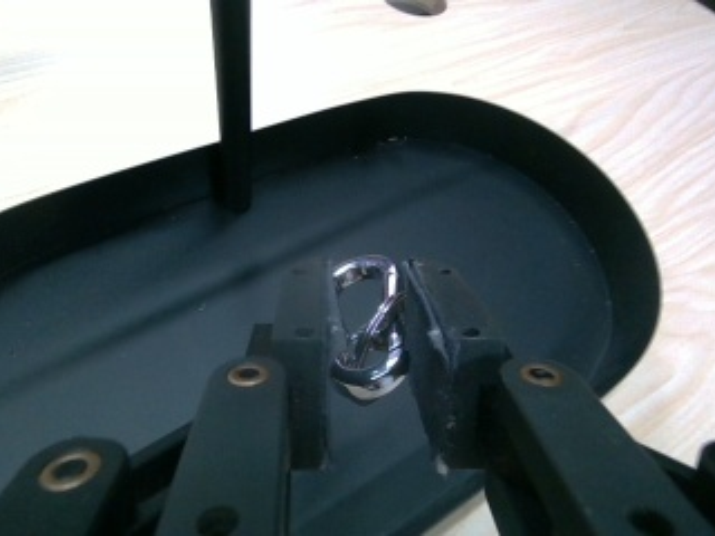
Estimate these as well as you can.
> Point to a black tray, then give the depth in metres.
x=561, y=211, 0.25 metres
> The spot at x=497, y=164 — depth? Round it.
About 0.26 metres
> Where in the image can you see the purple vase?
Purple vase not visible
